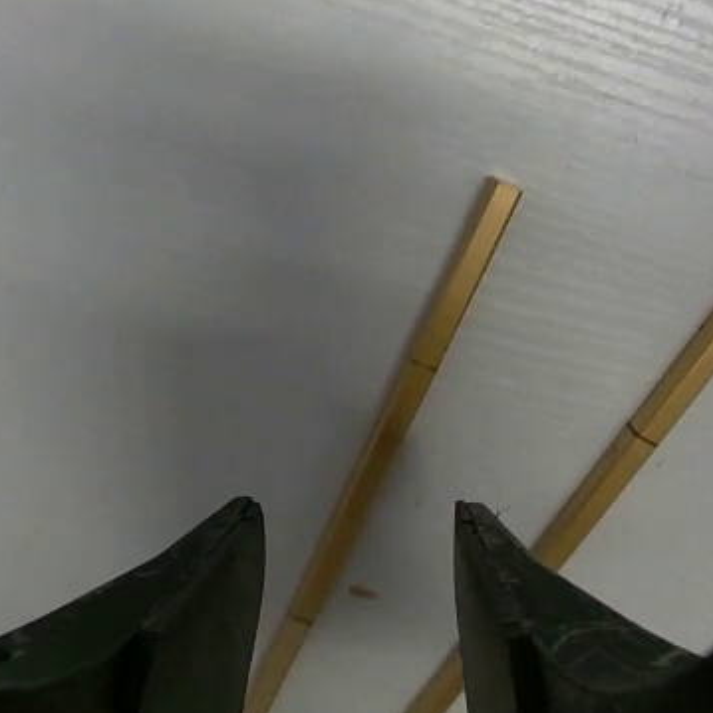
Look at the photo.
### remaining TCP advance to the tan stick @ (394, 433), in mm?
31 millimetres or so.

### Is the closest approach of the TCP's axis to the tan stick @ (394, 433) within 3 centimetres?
Yes

